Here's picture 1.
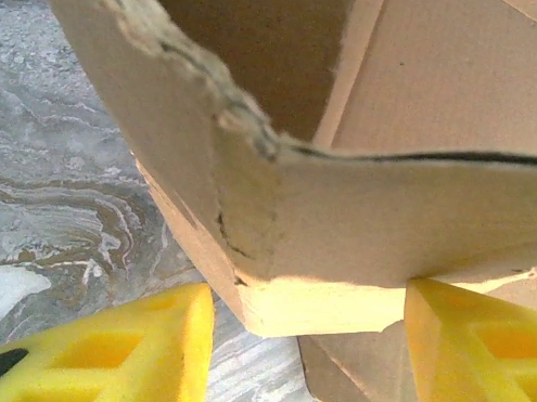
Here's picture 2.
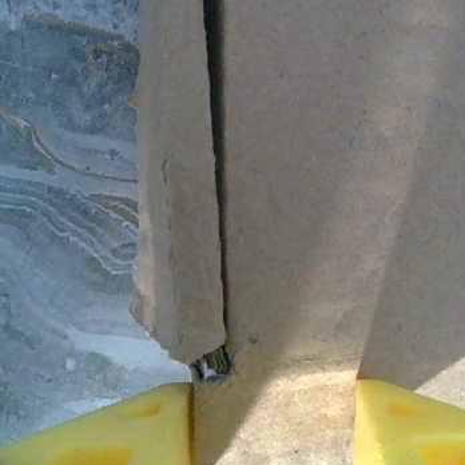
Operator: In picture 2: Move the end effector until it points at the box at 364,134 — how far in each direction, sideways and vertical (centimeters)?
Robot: Right by 1.5cm, then up by 4.6cm
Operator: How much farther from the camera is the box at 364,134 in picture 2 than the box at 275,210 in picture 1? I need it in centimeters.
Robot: 3.1cm
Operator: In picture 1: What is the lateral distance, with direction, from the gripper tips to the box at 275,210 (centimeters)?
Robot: Left by 0.4cm
